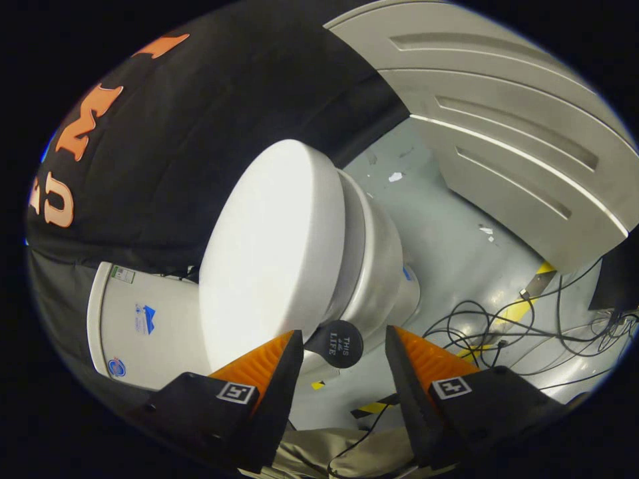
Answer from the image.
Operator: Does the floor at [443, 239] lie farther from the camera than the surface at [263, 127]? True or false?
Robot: False
